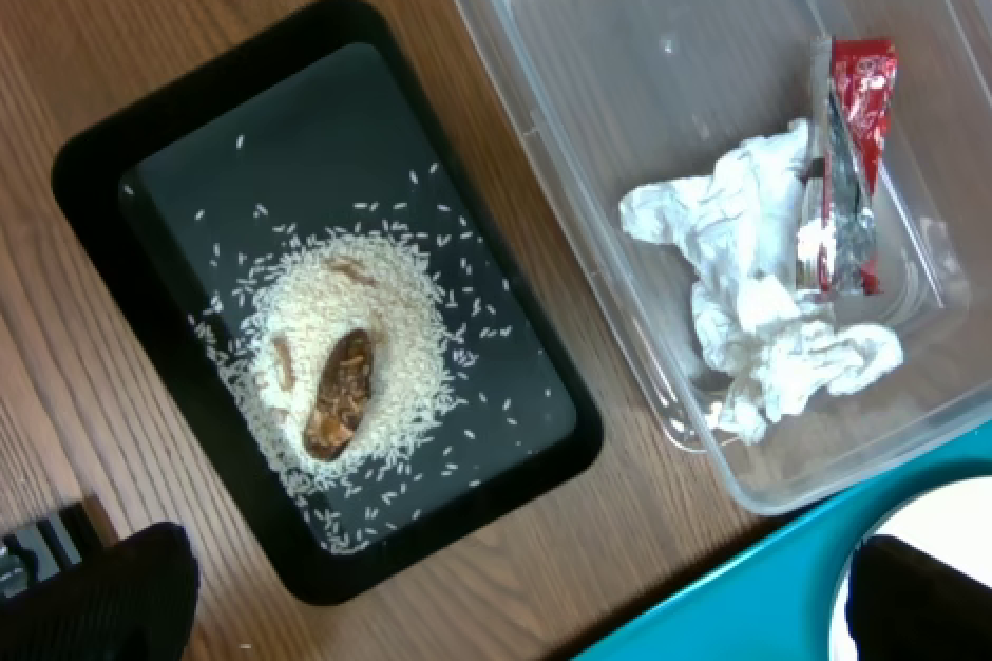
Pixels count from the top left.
[request] To aim at the black tray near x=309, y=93, must I shift up or down in what my camera sees?
[reply] up
[request] Horizontally speaking, is the black tray right of the tool tip? Return a boolean.
[reply] False
[request] Along the approach direction, how far is the black tray past the fingertips? Answer in cm. Round it.
[reply] 31
